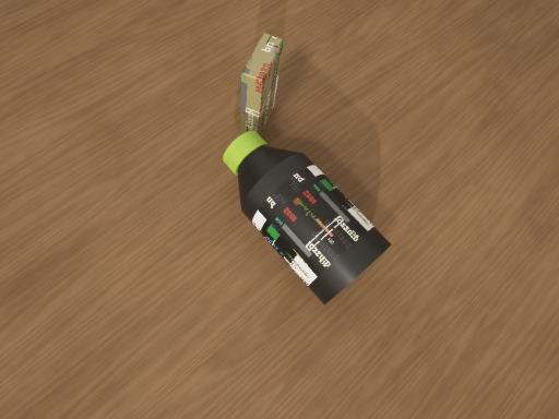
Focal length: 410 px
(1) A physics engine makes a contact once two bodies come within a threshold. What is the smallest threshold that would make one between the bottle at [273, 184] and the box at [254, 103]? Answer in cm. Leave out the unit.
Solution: 1.1
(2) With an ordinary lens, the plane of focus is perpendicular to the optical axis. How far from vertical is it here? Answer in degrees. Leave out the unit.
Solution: 68
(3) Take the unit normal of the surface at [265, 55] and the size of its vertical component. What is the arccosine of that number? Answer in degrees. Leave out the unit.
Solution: 0
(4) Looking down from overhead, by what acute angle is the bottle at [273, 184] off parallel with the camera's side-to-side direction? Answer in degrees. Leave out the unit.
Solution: 49
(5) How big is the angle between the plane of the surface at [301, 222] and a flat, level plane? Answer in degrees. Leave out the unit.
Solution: 27
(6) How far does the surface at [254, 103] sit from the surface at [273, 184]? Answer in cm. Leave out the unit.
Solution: 6.3
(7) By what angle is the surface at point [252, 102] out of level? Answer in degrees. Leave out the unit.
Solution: 90
